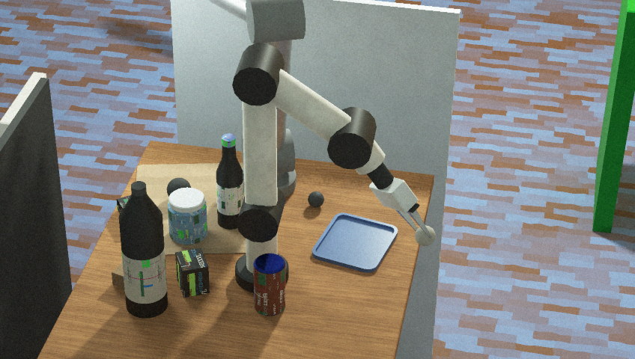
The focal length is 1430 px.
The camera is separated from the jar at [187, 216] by 3.14 m.
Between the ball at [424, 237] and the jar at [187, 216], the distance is 0.54 m.
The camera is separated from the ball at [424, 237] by 2.96 m.
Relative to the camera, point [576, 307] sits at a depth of 4.37 m.
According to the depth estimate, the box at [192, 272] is 3.01 m from the camera.
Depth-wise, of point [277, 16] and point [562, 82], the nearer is point [277, 16].
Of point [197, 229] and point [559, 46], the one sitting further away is point [559, 46].
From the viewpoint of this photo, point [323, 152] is 3.78 m away.
